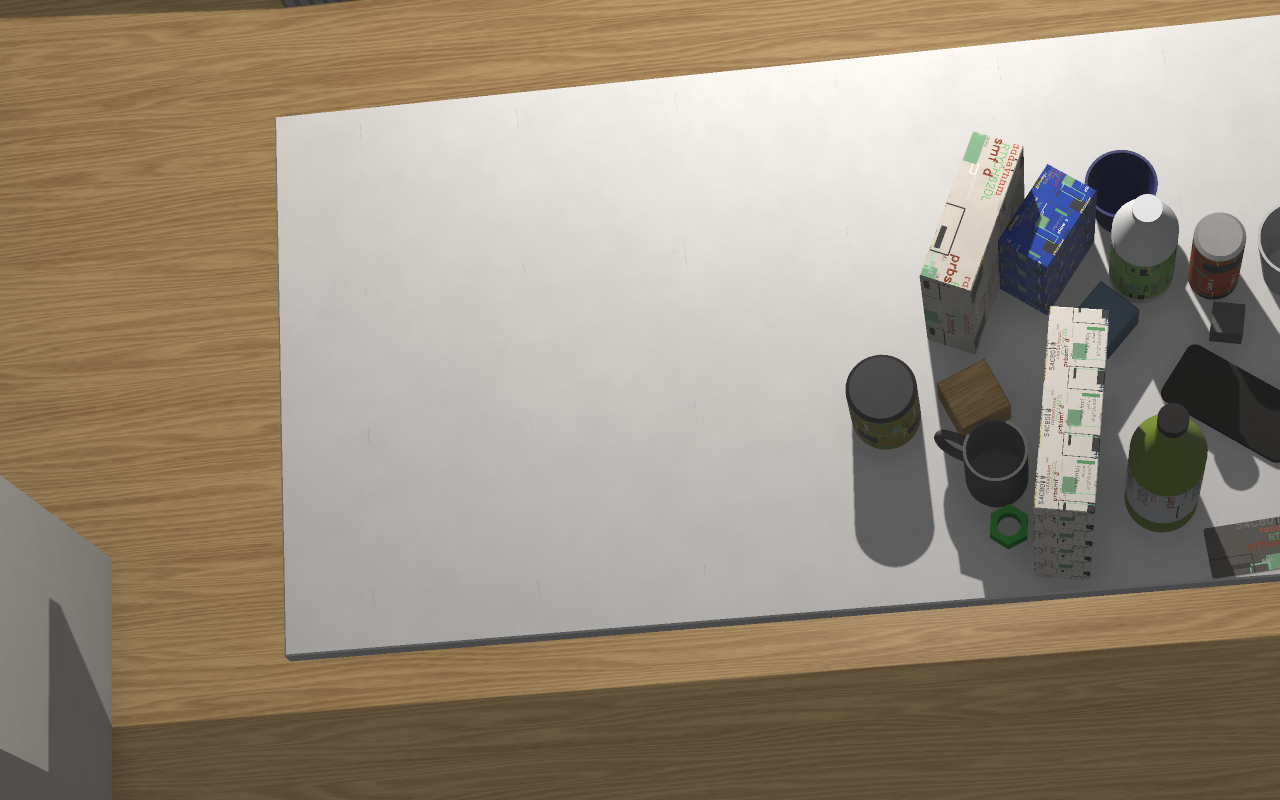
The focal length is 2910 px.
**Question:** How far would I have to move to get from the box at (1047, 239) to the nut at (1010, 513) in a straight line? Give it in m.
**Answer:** 0.29 m

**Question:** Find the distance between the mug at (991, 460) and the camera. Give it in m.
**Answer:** 3.07 m

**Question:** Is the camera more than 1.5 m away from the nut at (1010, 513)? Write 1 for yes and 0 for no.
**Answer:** 1

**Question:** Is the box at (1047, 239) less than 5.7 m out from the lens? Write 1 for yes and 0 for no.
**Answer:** 1

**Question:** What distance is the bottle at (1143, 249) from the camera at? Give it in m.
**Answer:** 2.96 m

